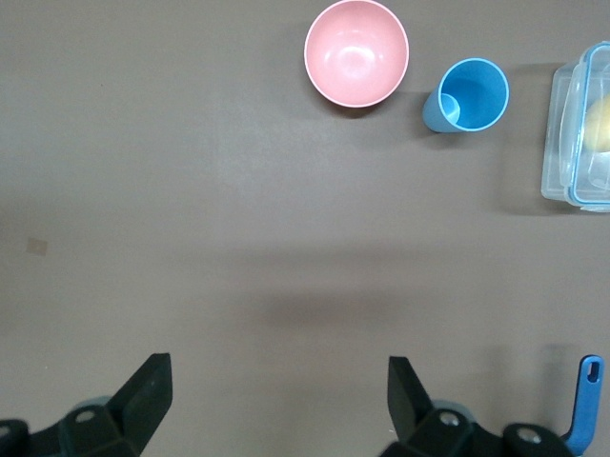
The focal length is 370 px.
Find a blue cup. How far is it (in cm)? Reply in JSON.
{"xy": [469, 100], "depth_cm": 49.8}
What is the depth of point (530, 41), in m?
0.520
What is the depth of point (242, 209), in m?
0.548
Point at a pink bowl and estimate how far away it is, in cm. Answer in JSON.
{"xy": [356, 45], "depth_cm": 50.8}
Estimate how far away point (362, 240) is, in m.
0.554
